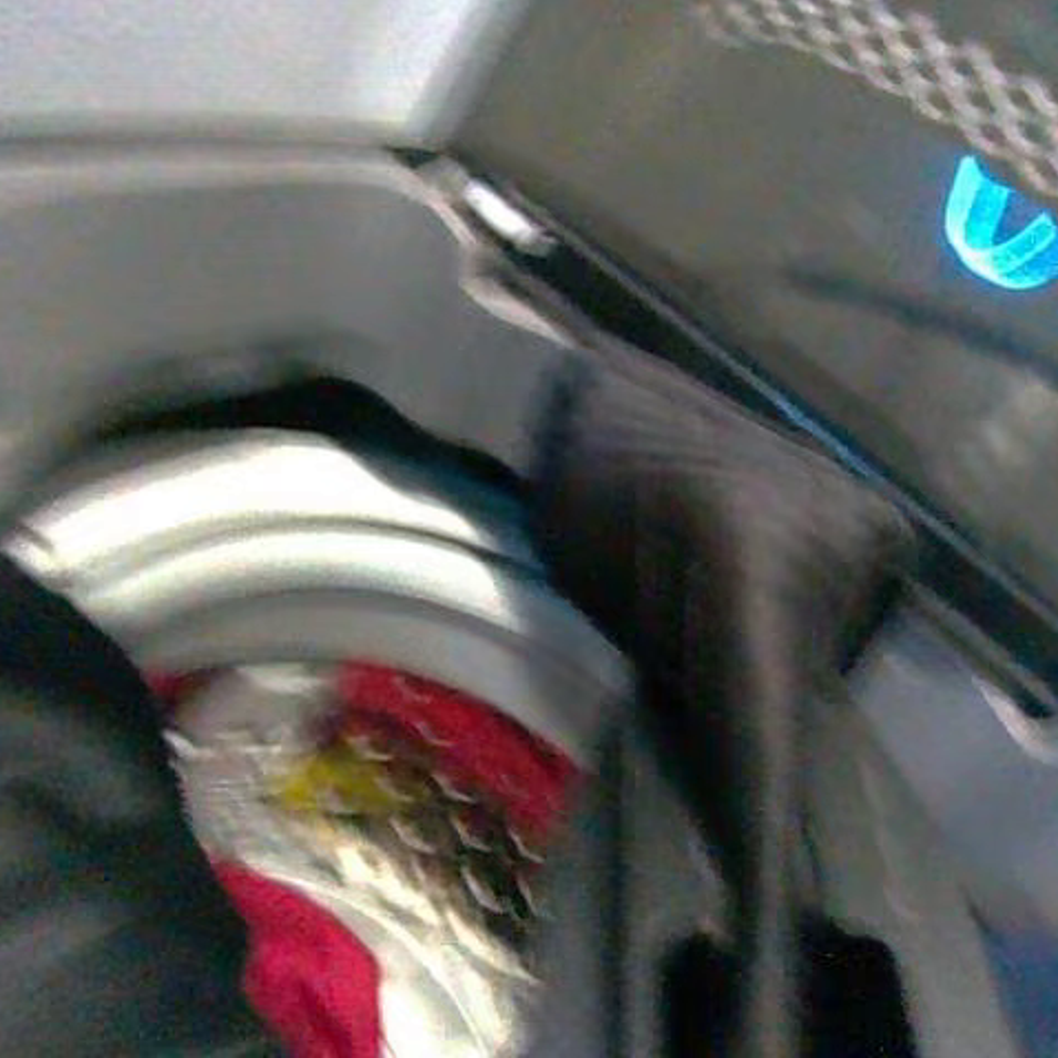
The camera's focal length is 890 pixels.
The blue light at [1003, 229] lies at roughly 13 in from the camera.
Measured end to end, the blue light at [1003, 229] is approximately 2 in.
